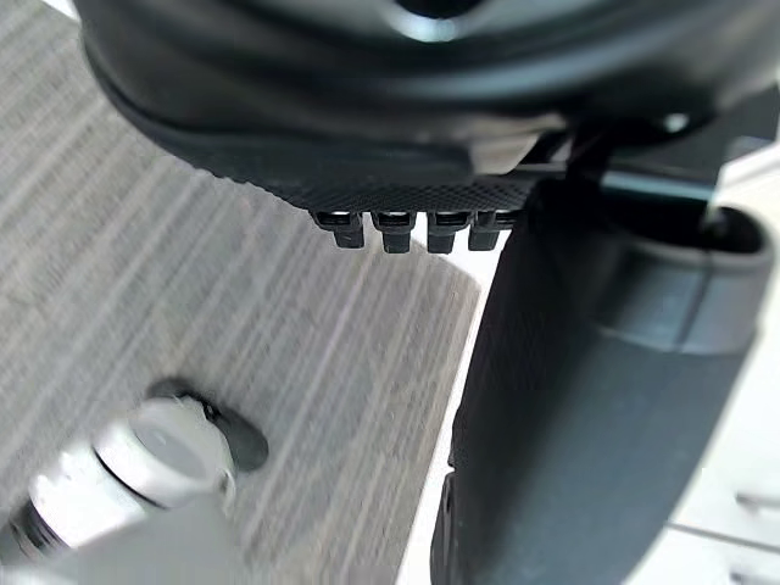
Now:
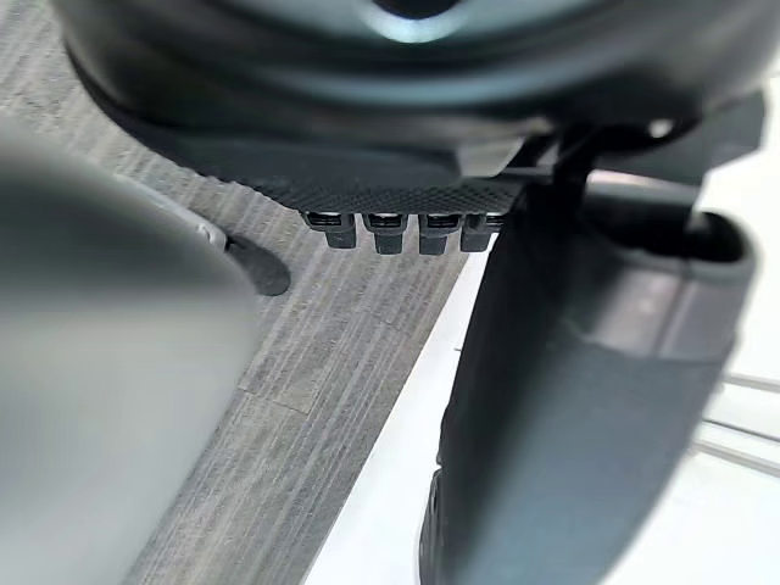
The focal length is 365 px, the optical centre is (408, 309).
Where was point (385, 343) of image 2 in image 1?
[390, 475]
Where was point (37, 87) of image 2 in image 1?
[14, 277]
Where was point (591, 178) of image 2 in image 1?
moved
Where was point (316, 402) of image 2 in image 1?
[321, 565]
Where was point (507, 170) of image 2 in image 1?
on the gripper
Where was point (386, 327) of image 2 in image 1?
[388, 457]
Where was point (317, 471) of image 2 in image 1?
out of view
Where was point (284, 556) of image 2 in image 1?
out of view
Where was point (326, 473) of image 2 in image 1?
out of view
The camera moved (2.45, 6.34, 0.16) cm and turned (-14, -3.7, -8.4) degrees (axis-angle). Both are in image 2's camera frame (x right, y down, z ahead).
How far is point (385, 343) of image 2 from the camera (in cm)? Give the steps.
Same point in image 1: (390, 475)
Lens distortion: small
With the camera's turn undone = (390, 475) rotated by (14, 3.7, 8.4) degrees = (398, 374)
Shift in y = 374 − 343 = 31 px
Pixels from centre = 374 − 309 = 65 px
Depth = (focal length × move down − pixels from centre × move ahead) ÷ shift = (365 × 6.34 − 65 × 0.16) ÷ 31 = (2314.1 − 10.4) ÷ 31 = 2303.7 ÷ 31 = 74.3 cm
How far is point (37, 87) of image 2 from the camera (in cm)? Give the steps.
Same point in image 1: (14, 277)
Lens distortion: too large to triangulate
Depth by eye ≈ 46.9 cm
